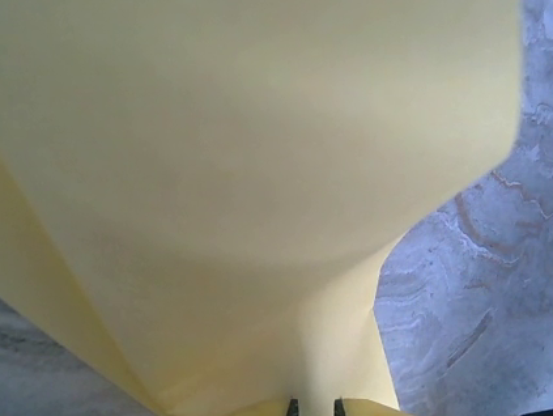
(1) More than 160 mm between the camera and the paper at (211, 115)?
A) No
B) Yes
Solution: A)
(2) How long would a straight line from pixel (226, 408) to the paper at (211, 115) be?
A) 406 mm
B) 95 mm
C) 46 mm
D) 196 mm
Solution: C)
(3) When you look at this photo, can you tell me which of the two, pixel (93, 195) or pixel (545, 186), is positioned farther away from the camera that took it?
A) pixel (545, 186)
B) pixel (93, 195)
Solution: A)
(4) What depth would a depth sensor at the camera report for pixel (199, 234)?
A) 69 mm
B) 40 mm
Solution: A)
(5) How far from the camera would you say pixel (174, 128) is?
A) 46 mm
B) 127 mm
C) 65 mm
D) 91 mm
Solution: C)
